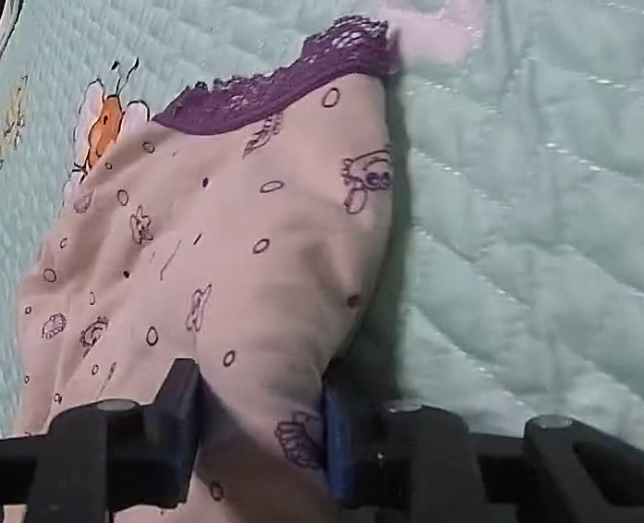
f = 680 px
Query: How much distance separates the camera from the spot at (x=592, y=226)? I need it in cm. Number only.
Result: 13.1
Query: How much extra distance from the camera does the spot at (x=271, y=244) have compared with the spot at (x=504, y=468)? I need it in cm. Number only.
Result: 7.5
Query: The spot at (x=272, y=110) or the spot at (x=504, y=407): which one is nearer the camera?
Result: spot at (x=504, y=407)
Query: What's nearer the camera in this picture, the spot at (x=348, y=317) or the spot at (x=336, y=124)?
Result: spot at (x=348, y=317)
